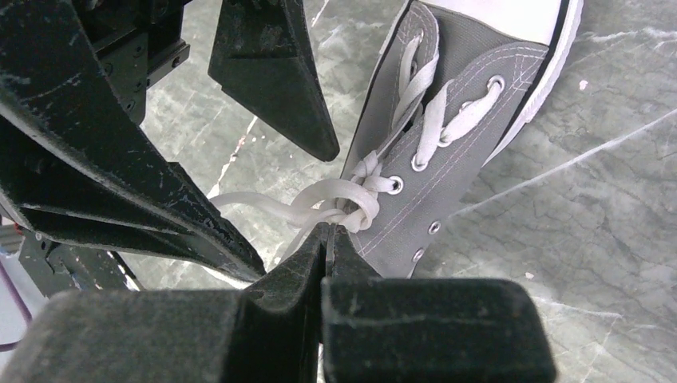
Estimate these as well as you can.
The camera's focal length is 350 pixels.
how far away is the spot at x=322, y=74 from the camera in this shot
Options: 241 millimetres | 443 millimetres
241 millimetres
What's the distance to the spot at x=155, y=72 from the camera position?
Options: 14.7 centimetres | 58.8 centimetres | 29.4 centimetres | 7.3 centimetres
14.7 centimetres
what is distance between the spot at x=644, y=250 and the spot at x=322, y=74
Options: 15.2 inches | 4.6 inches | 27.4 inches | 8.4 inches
8.4 inches
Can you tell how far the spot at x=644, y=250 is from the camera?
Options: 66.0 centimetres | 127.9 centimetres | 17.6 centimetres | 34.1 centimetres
17.6 centimetres
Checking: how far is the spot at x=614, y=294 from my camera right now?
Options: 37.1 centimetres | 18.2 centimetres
18.2 centimetres
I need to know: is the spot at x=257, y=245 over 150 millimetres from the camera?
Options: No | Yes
Yes
